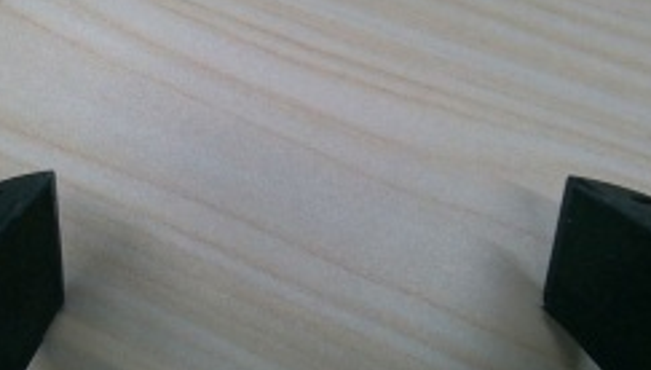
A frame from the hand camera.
**Estimate the camera's range to the surface at (558, 148).**
12.1 centimetres or so.

**How long would a straight line from the surface at (266, 79) to the surface at (456, 20) be?**
About 4.6 centimetres, straight-line.

**Which has the lower depth value, the surface at (395, 103) or the surface at (633, 261)?**
I'd say the surface at (633, 261).

**From the viewpoint of this shot, is the surface at (456, 20) under 6 centimetres away?**
No

**If you measured straight from the surface at (558, 148) to the surface at (226, 205) with a ruler, what would you get?**
Best guess: 6.6 centimetres.

**Is the surface at (470, 116) less than 6 centimetres out from the lens?**
No

**Can you tell how far the surface at (226, 205) is from the camera?**
Somewhere near 10.7 centimetres.

